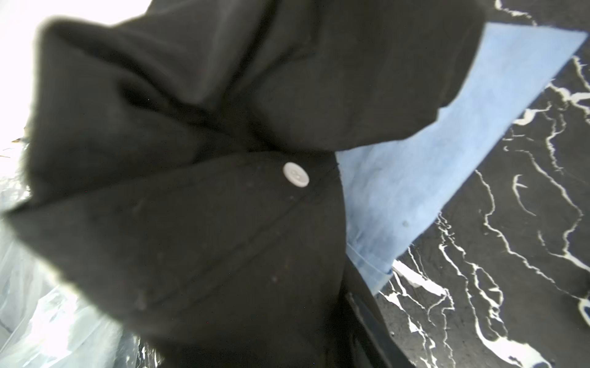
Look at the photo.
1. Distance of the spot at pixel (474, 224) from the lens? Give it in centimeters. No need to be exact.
The camera is 15 centimeters from the spot at pixel (474, 224).
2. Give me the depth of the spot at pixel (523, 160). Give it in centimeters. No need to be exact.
It's about 15 centimeters away.
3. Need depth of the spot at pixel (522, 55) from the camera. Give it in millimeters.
I'd say 90 millimeters.
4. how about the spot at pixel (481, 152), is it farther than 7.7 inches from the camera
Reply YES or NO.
NO
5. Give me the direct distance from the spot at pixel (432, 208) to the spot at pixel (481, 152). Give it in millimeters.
Around 30 millimeters, point to point.
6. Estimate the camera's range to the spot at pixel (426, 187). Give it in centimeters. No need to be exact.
The camera is 10 centimeters from the spot at pixel (426, 187).
